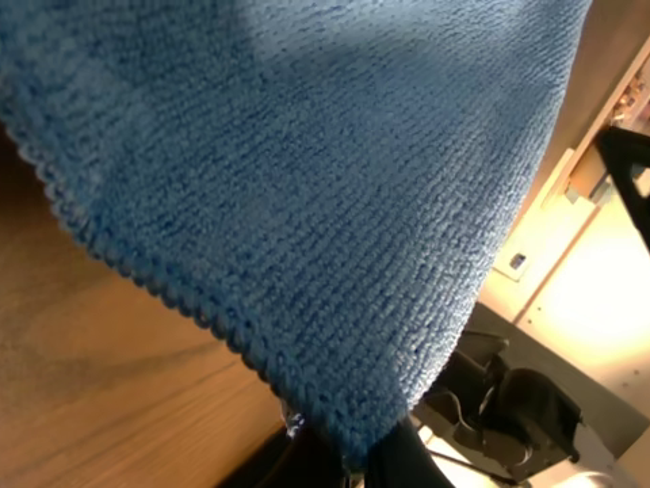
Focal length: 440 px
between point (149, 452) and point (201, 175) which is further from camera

point (149, 452)

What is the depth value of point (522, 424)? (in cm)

36.4 cm

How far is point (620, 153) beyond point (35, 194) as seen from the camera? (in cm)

17.1 cm

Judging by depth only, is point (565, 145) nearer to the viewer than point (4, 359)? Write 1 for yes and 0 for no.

0

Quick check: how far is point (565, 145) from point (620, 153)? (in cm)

54.9 cm

